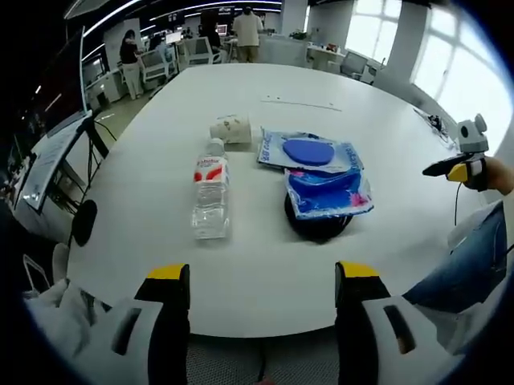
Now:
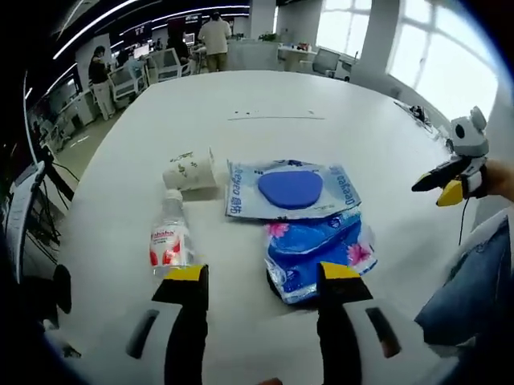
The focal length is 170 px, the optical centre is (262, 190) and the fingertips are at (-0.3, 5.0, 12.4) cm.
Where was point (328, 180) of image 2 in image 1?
[338, 150]
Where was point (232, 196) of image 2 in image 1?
[263, 149]
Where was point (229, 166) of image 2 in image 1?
[262, 130]
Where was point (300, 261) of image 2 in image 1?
[312, 195]
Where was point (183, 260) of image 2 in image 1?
[223, 180]
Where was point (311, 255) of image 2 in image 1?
[320, 189]
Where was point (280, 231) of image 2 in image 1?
[298, 175]
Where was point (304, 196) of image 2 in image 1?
[319, 157]
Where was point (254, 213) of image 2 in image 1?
[279, 162]
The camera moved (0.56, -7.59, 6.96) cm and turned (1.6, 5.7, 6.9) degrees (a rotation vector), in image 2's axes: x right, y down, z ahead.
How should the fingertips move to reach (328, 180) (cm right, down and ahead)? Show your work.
In image 1: (338, 150)
Lens distortion: too large to triangulate
Depth by eye ~ 28.3 cm
Right of the camera ~ 11.5 cm
Down from the camera ~ -1.8 cm
From the fingertips = (right, down, depth) - fingertips = (11.5, -1.8, 28.3) - (-0.3, 5.0, 12.4) = (11.8, -6.8, 15.9) cm
Would the fingertips close on that exact spot? no
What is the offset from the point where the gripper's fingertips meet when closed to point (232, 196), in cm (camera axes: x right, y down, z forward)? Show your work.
In image 1: (263, 149)
Lens distortion: small
Corrected for the turn = (263, 149) rotated by (-1.6, -5.7, -6.9) degrees = (241, 155)
Parallax in y = 155 - 196 = -41 px
Pixels from centre = 155 - 190 = -35 px
Depth = (focal length * move down - pixels from centre * move ahead) / parallax = (170 * (-7.59) - (-35) * 6.96) / (-41) = (-1290.3 - (-243.6)) / (-41) = -1046.7 / (-41) = 25.5 cm
Right of the camera = (x - centre x) * depth / focal length = (232 - 262) * 25.5 / 170 = -4.5 cm
Down from the camera = (y - centre y) * depth / focal length = (196 - 190) * 25.5 / 170 = 0.9 cm
From the fingertips = (right, down, depth) - fingertips = (-4.5, 0.9, 25.5) - (-0.3, 5.0, 12.4) = (-4.2, -4.1, 13.1) cm
Would the fingertips close on that exact spot? no
